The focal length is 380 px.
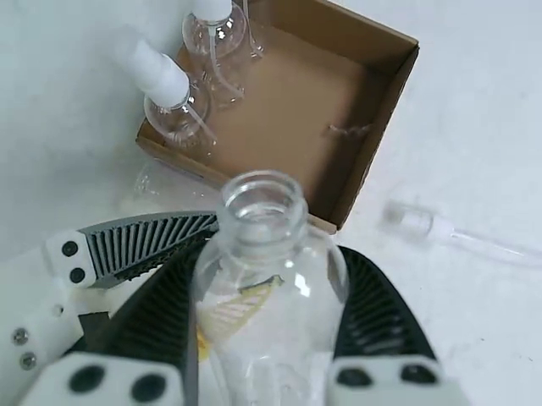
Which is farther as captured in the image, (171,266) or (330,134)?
(330,134)

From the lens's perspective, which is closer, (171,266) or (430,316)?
(171,266)

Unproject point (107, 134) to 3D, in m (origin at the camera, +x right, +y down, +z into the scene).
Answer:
(-0.139, -0.056, 0.312)

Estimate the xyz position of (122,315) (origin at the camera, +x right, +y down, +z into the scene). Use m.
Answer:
(-0.037, 0.027, 0.091)

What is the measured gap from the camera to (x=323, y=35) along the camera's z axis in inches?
12.09

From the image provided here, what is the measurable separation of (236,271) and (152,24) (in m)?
0.294

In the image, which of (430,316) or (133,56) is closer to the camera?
(133,56)

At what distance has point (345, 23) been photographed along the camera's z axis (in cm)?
28.4

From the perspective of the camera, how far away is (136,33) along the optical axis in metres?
0.327

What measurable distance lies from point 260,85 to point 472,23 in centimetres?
19.2

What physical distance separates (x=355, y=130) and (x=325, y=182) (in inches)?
1.95

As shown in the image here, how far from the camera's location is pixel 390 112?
274mm

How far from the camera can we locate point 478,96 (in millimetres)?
322

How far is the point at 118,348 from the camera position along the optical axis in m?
0.083

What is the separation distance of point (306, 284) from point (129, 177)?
0.237m

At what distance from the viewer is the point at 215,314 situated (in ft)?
0.372

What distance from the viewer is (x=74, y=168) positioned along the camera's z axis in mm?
309
